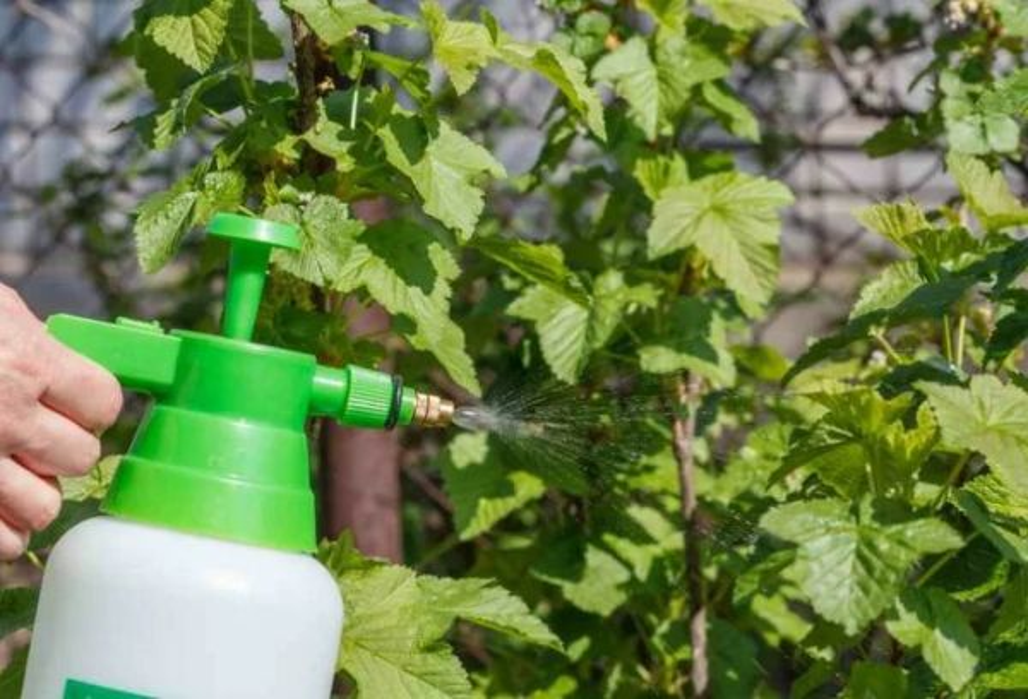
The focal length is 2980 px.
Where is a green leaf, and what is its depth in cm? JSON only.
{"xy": [854, 557], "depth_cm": 135.7}
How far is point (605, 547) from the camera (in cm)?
174.6
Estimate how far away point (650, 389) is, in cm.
170.1
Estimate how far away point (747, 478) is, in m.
1.750
